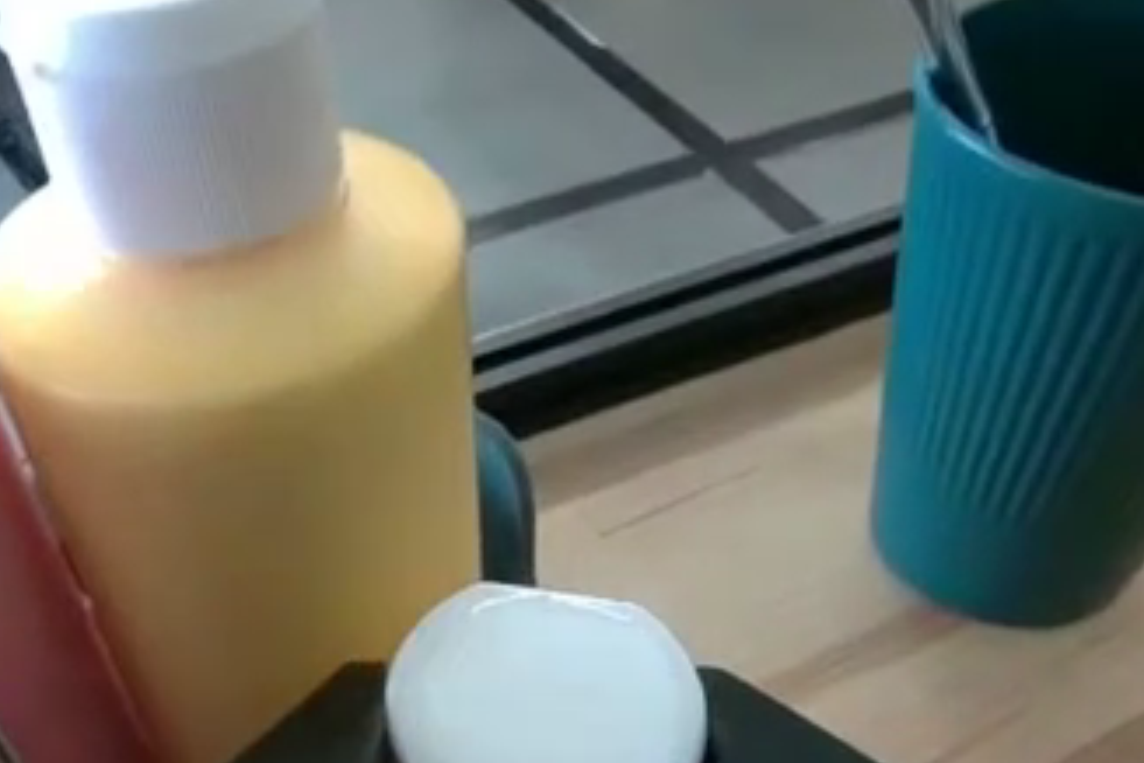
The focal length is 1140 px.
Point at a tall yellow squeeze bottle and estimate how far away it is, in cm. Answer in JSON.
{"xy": [218, 285], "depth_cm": 9.7}
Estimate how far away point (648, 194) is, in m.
1.958
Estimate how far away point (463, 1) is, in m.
2.575
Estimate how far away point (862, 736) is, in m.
0.224
